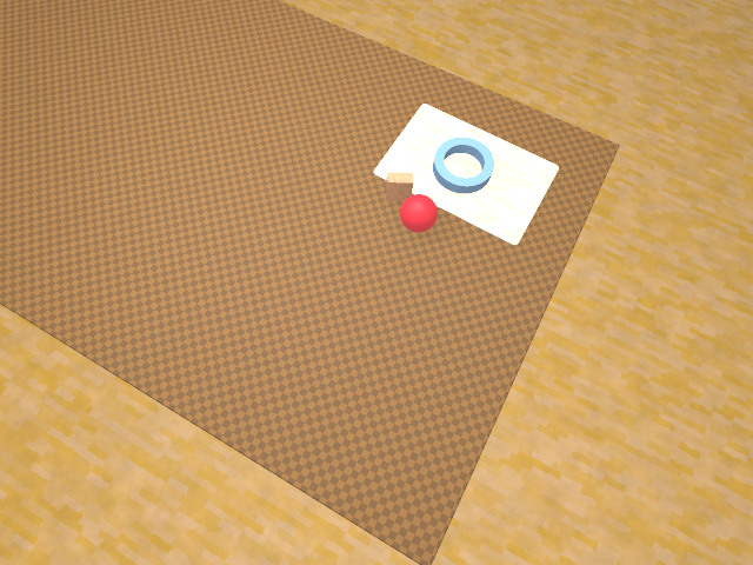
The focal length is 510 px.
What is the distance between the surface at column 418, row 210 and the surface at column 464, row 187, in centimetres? 12.5
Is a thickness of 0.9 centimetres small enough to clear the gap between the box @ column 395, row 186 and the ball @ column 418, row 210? yes
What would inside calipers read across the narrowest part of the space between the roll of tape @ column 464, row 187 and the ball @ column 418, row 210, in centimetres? 6.0
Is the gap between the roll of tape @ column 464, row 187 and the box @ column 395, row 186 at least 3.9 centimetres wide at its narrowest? yes
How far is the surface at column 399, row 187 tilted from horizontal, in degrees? 88
